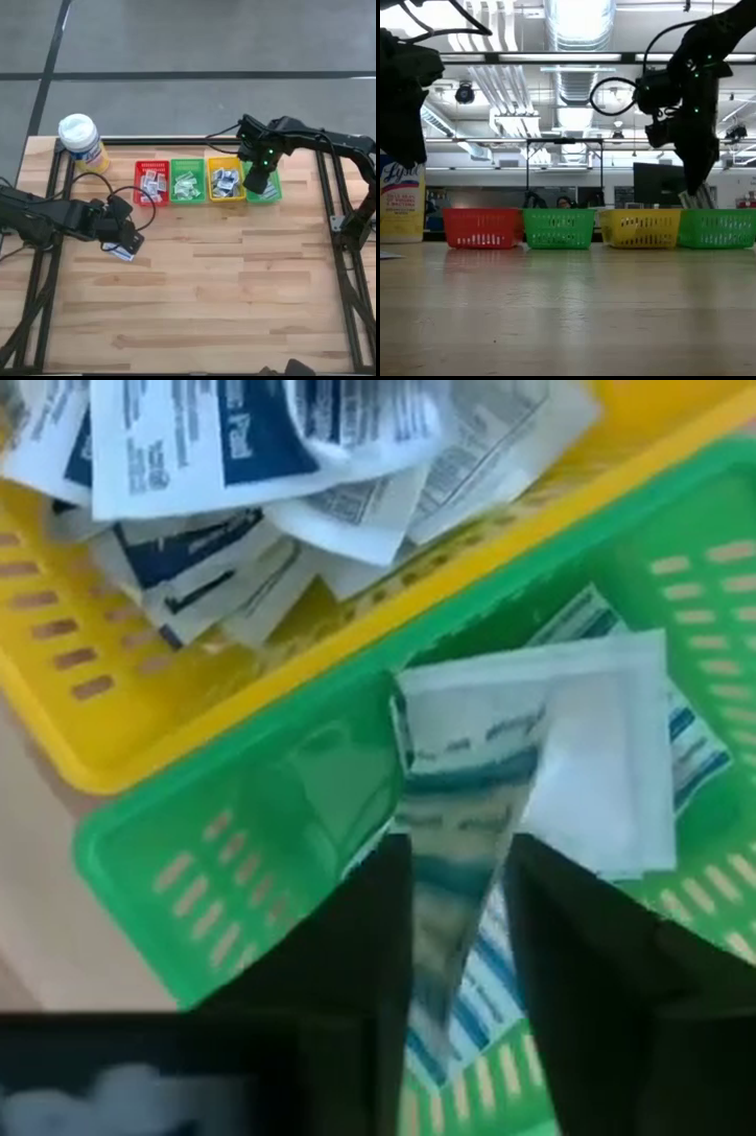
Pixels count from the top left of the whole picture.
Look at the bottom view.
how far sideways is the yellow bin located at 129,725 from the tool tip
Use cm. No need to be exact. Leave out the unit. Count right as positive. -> -7
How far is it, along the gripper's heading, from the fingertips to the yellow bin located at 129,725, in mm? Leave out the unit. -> 41
